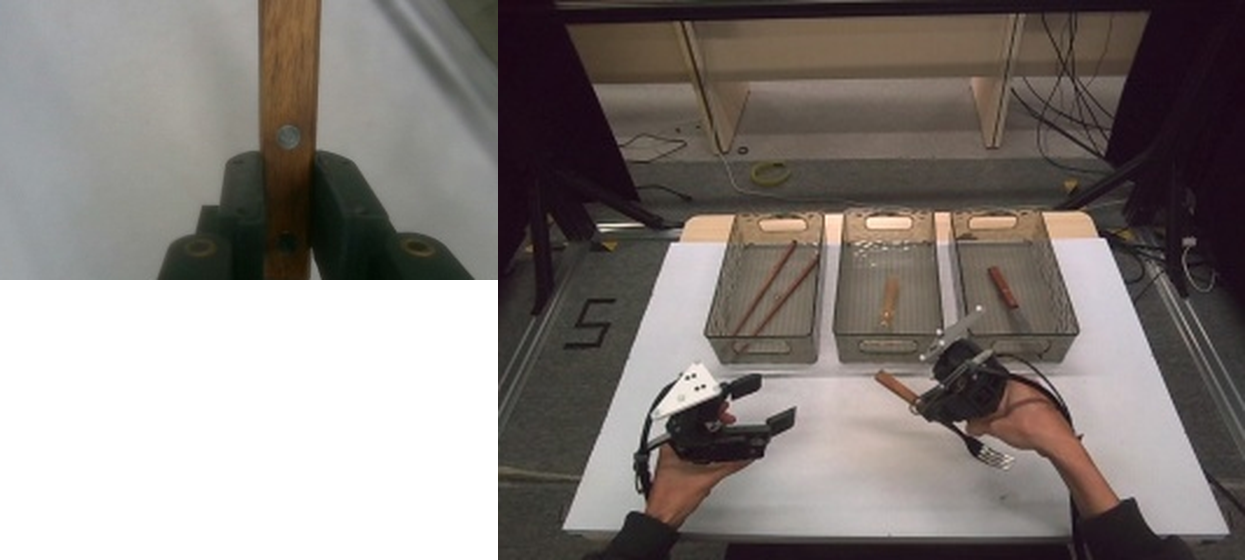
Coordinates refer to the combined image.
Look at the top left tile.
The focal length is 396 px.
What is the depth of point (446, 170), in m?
0.158
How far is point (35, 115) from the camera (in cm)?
18.8
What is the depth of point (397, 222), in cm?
15.6
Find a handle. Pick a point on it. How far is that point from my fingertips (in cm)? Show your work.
Where the fingertips would meet: pixel (283, 187), depth ≈ 11.2 cm
Handle: pixel (290, 75), depth ≈ 8.5 cm
Ahead = object depth - fingertip depth = 8.5 - 11.2 = -2.7 cm
Right of the fingertips ≈ -0.1 cm
Down from the fingertips ≈ -2.6 cm
Distance = √(ahead² + right² + down²) = √((-2.7)² + (-0.1)² + (-2.6)²) = 3.7 cm
